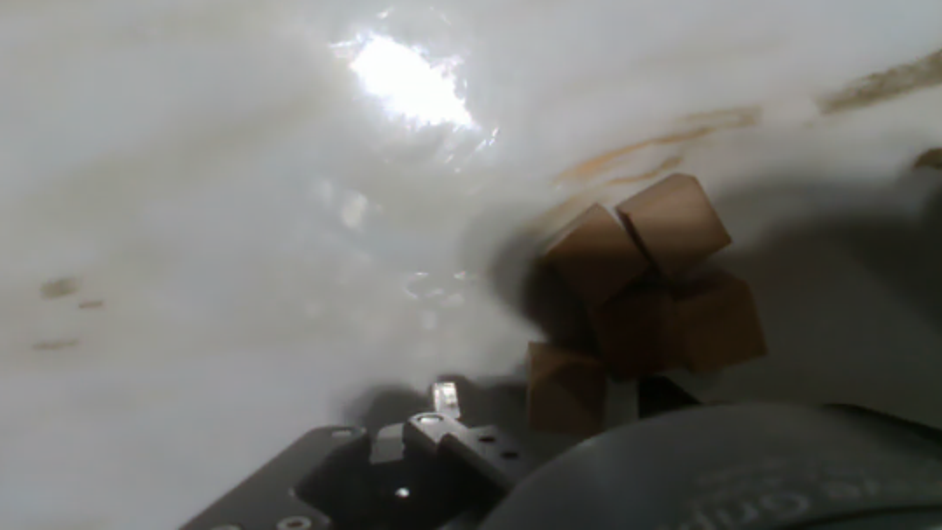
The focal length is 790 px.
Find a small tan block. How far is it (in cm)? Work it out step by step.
Pixel: (668, 214)
Edges: (651, 185), (697, 264)
Apparent span = √((697 - 651)² + (264 - 185)²) = 91 px
True span ≈ 2.4 cm
Depth = focal length × true span / apparent span = 790 × 2.4 / 91 = 20.8 cm
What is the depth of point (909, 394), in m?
0.219
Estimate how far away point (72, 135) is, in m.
0.232
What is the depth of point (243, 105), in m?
0.228
